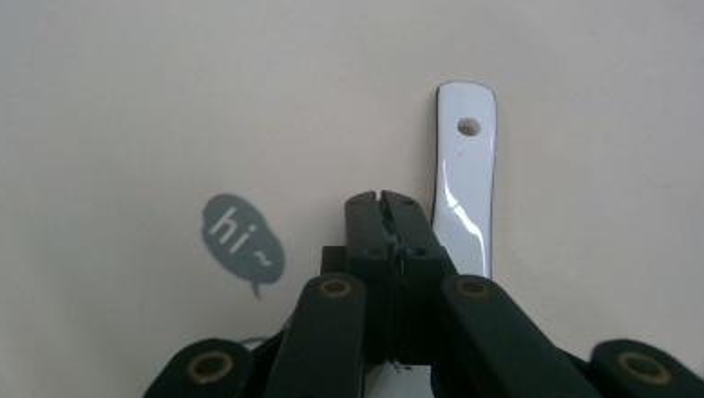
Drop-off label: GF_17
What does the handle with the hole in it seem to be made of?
It seems to be made of smooth, shiny plastic or a similar glossy material.

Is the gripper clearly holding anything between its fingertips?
No, the fingertips look closed with nothing clearly held between them.

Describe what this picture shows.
A black gripper reaches over a pale surface with a grey speech-bubble design on it, next to a glossy white handle with a hole near its end.

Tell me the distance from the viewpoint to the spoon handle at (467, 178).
about 0.119m

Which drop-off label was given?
The drop-off label is GF_17.

